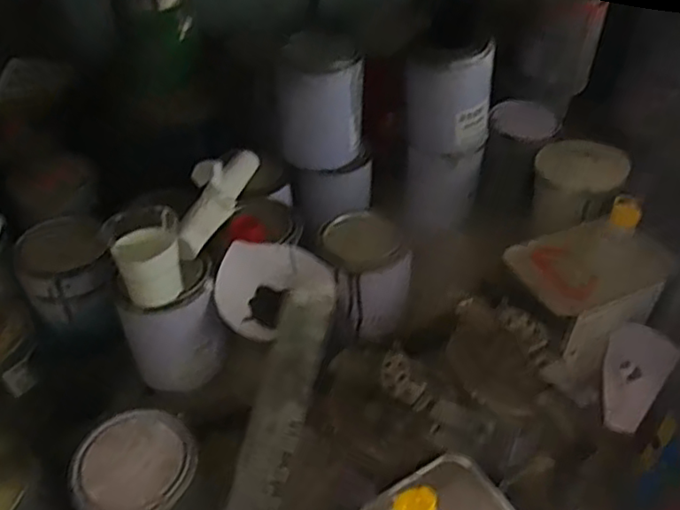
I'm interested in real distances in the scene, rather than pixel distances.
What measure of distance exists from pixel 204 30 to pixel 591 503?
2.510 ft

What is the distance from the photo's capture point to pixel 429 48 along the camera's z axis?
0.837 m

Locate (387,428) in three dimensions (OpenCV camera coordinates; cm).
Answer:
(4.1, 15.2, 54.5)

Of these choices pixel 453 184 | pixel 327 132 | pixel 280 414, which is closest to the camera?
pixel 280 414

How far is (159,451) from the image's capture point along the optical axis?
546mm

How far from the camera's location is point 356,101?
750mm

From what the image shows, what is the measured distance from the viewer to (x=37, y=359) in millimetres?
667

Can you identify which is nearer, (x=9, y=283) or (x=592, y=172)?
(x=9, y=283)

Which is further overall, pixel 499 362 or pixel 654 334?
pixel 654 334

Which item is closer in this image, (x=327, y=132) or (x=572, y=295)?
(x=572, y=295)

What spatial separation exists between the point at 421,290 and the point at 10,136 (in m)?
0.572

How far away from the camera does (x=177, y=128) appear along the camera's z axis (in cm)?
79.9

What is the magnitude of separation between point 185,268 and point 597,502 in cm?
45.1

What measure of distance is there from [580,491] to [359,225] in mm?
343

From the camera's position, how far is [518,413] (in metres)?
0.586

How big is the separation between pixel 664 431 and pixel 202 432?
456 mm

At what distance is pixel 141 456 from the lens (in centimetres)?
53.9

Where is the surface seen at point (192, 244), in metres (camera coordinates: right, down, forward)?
(-0.154, -0.011, 0.653)

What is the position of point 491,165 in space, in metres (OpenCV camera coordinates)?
(0.206, -0.122, 0.847)

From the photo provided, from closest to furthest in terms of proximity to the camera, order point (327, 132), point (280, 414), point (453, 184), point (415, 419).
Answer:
point (280, 414) → point (415, 419) → point (327, 132) → point (453, 184)

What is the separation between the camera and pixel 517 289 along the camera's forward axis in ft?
2.213

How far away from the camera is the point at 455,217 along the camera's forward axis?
86.9 centimetres

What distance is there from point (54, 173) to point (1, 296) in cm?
16.2
